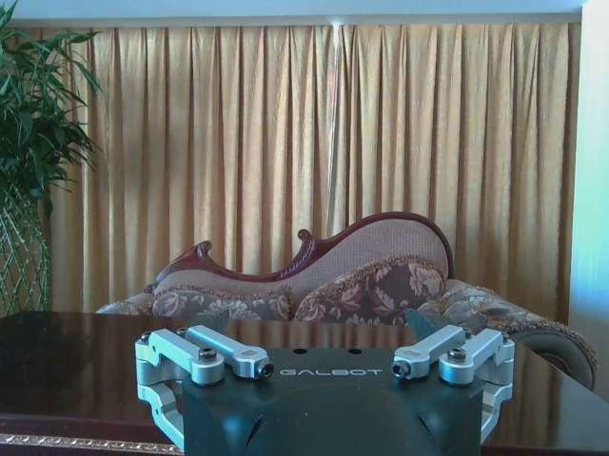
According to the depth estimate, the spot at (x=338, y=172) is 2.6 m from the camera.
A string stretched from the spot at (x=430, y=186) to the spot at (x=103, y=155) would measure 2.3 m.
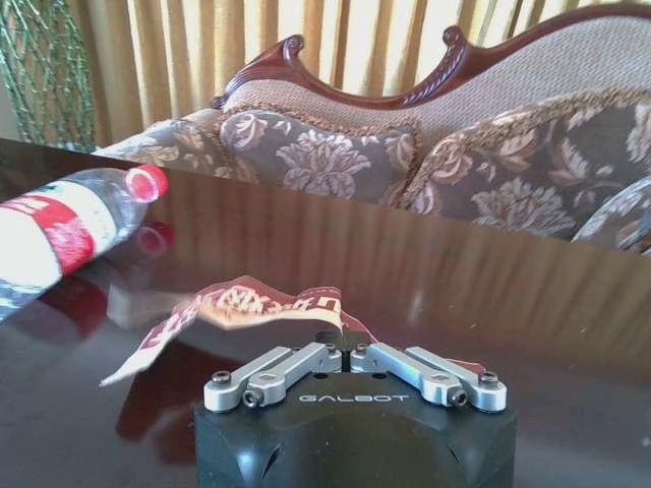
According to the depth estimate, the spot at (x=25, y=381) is 0.2 m from the camera.
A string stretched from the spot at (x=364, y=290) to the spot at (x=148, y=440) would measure 0.2 m.
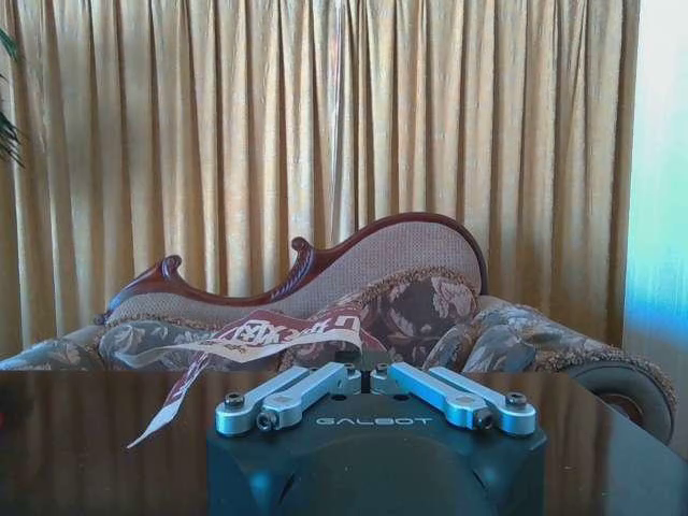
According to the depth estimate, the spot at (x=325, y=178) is 2.3 m from the camera.
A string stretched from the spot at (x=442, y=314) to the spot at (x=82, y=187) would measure 2.1 m.
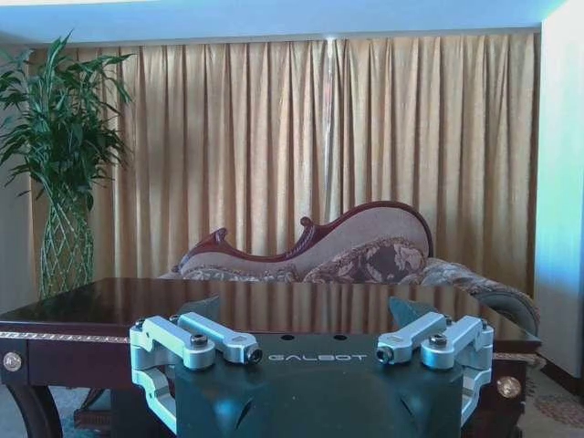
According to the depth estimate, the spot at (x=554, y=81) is 2.2 m from the camera.
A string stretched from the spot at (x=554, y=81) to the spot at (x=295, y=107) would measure 1.7 m.
